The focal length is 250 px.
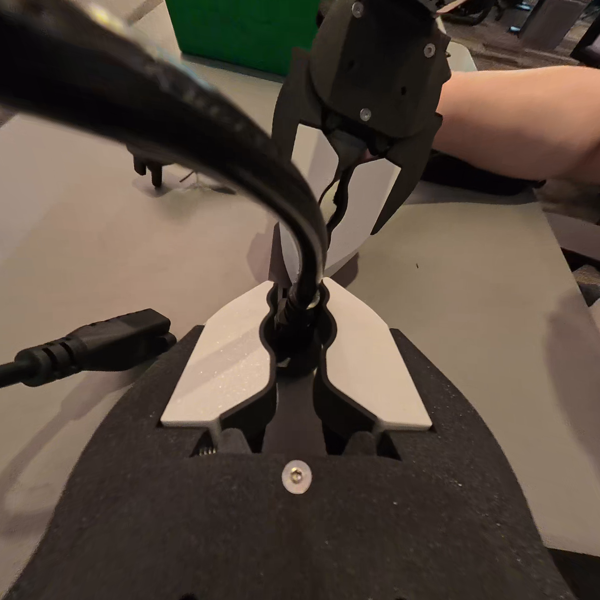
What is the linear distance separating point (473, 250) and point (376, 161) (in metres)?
0.168

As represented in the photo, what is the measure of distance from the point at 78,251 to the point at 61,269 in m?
0.018

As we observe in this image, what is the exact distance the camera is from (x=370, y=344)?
0.087 metres

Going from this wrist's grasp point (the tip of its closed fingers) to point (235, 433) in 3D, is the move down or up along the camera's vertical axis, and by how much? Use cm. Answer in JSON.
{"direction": "down", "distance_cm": 4.0}

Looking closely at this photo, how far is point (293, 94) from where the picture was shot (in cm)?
13.1

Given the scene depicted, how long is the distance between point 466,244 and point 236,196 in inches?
9.11

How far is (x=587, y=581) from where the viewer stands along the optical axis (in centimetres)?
12.5

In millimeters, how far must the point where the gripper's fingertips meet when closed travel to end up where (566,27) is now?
4609

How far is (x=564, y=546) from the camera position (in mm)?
145

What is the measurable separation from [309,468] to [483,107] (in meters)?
0.326

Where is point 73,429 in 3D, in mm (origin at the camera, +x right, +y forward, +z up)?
(-126, 140, -72)

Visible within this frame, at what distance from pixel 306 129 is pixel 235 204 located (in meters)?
0.120

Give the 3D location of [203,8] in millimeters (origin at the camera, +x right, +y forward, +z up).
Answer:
(-120, 312, 362)

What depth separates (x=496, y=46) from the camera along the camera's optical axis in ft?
8.600

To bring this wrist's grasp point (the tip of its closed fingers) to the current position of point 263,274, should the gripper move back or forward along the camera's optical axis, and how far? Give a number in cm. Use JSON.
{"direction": "forward", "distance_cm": 6.1}

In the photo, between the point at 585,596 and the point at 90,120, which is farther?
the point at 585,596

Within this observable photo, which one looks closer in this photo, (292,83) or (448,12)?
(292,83)

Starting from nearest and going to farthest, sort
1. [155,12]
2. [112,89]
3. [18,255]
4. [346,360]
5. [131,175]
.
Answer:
1. [112,89]
2. [346,360]
3. [18,255]
4. [131,175]
5. [155,12]

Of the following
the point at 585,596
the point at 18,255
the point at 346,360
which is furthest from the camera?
the point at 18,255

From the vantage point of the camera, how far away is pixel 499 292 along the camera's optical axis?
0.748 feet

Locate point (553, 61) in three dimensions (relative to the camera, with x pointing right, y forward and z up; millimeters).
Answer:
(2640, 2618, 2484)

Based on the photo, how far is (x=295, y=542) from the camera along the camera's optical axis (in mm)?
41

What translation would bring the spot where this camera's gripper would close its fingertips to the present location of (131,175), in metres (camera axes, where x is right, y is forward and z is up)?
(-0.157, 0.093, 0.108)

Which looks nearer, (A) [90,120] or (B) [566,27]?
(A) [90,120]

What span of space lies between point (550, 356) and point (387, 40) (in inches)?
9.78

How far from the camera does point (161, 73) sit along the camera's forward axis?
31 millimetres

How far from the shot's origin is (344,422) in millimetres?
69
